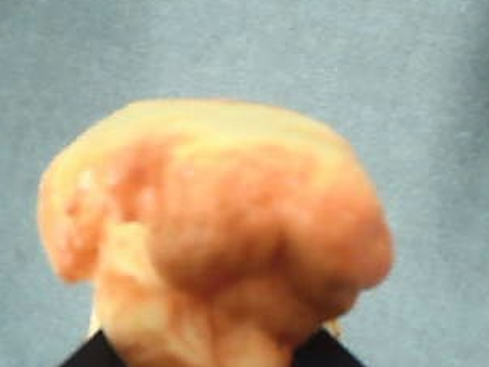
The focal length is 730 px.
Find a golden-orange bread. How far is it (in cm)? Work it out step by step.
Position in the image: (224, 225)
Endpoints: (110, 340), (363, 172)
Span in pixels = √((363 − 110)² + (340 − 172)²) = 304 px
Actual span ≈ 3.9 cm
Depth = focal length × actual span ÷ span in pixels = 730 × 3.9 ÷ 304 = 9.4 cm
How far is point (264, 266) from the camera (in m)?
0.089
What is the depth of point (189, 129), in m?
0.098
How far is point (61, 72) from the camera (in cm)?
36.6
